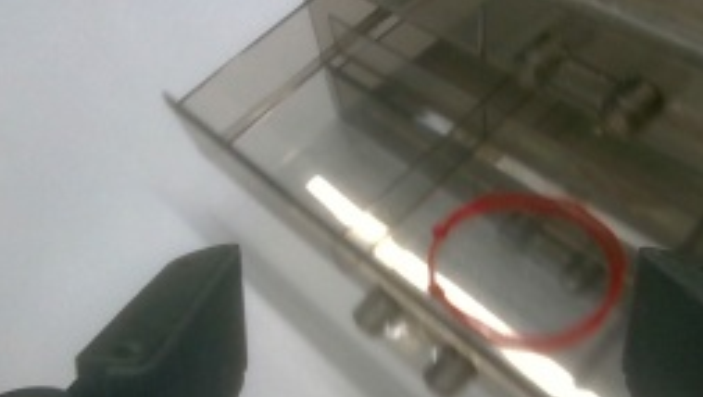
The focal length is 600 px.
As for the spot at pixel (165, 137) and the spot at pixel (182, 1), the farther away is the spot at pixel (182, 1).
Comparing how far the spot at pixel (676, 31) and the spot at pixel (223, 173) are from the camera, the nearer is the spot at pixel (676, 31).
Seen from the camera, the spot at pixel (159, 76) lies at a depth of 12.4 inches.
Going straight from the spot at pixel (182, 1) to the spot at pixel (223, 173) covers 5.3 inches.
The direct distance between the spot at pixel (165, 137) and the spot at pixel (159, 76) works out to 1.8 inches.
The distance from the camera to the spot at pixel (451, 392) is 7.6 inches.
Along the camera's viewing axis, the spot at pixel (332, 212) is 9.7 inches out.
